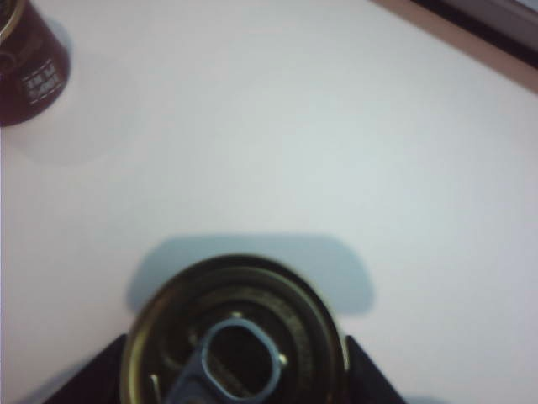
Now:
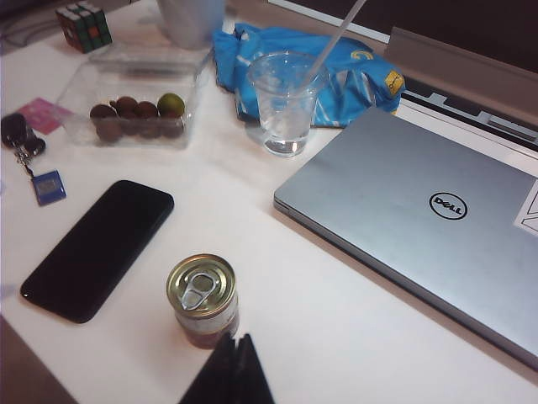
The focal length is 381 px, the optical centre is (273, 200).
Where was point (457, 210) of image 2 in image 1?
out of view
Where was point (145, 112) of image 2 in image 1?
out of view
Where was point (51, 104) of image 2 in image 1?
out of view
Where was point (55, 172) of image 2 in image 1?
out of view
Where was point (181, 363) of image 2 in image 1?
out of view
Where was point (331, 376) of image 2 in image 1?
[259, 178]
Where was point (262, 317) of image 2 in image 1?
[128, 72]
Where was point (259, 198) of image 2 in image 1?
out of view
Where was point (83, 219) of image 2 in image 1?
out of view
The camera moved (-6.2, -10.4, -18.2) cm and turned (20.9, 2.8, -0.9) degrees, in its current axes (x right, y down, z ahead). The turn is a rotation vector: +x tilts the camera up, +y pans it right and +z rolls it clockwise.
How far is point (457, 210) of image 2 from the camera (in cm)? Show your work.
In image 1: out of view, so can't triangulate
Depth by eye ≈ 41.9 cm
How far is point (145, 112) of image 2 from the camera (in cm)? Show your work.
In image 1: out of view, so can't triangulate
Depth by eye ≈ 51.9 cm
